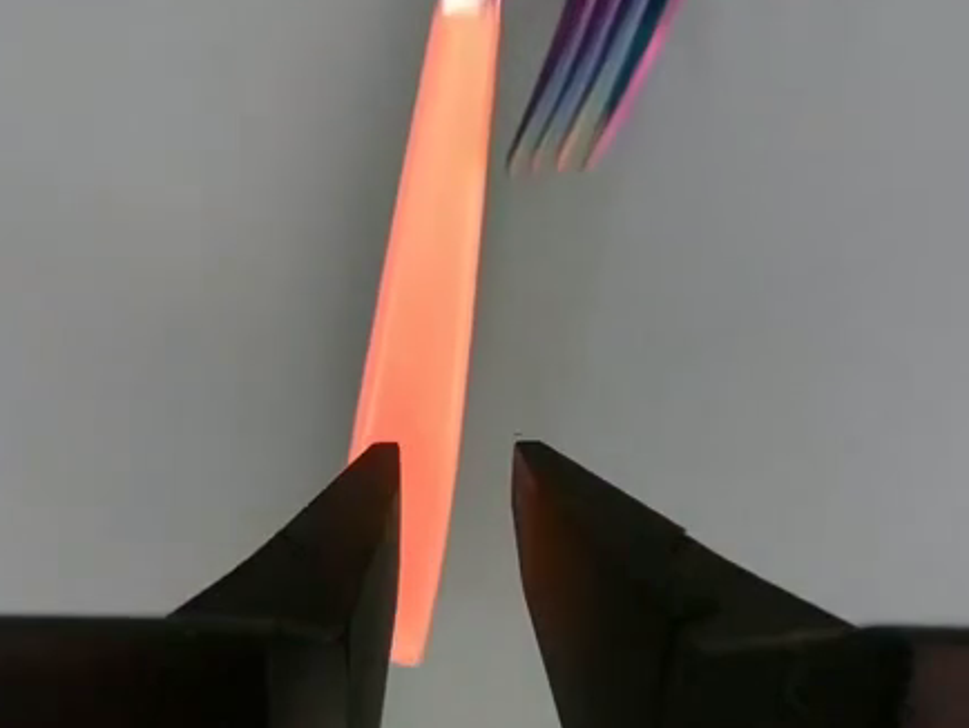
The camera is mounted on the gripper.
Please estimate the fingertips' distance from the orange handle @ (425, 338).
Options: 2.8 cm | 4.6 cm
2.8 cm
